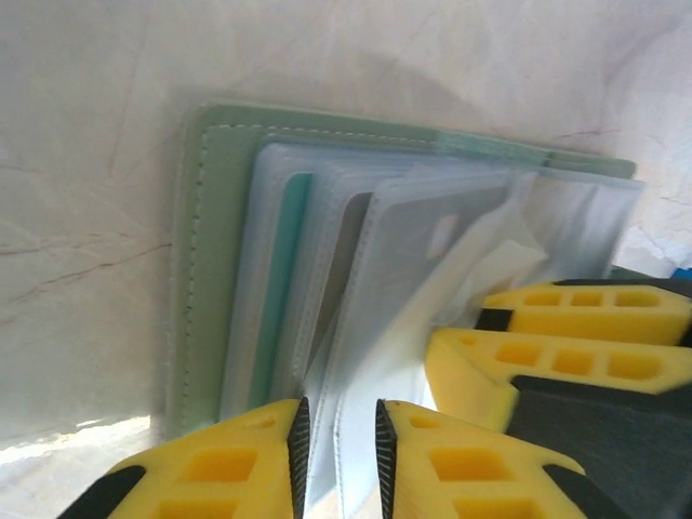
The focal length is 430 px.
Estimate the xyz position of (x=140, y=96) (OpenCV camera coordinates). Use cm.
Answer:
(-3.0, -2.5, 6.4)

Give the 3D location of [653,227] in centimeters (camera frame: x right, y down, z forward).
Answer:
(15.8, -1.7, 21.2)

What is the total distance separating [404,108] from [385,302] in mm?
43

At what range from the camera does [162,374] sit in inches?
3.52

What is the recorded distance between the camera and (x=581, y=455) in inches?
3.36

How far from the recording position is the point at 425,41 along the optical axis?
0.286 ft

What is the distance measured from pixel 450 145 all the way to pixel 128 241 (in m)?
0.075

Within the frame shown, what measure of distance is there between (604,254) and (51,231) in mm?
198

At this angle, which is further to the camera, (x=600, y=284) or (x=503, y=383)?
(x=600, y=284)

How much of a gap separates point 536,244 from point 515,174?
3.7 cm

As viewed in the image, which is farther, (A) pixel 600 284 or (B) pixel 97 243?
(A) pixel 600 284

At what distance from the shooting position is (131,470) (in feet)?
0.198

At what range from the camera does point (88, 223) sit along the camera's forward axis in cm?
6.8

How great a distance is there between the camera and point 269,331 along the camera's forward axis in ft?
0.277

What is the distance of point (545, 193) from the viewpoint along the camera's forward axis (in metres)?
0.133

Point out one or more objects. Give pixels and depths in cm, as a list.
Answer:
- teal-edged card [283, 281]: 8.1 cm

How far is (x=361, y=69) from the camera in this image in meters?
0.082

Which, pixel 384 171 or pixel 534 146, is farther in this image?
pixel 534 146
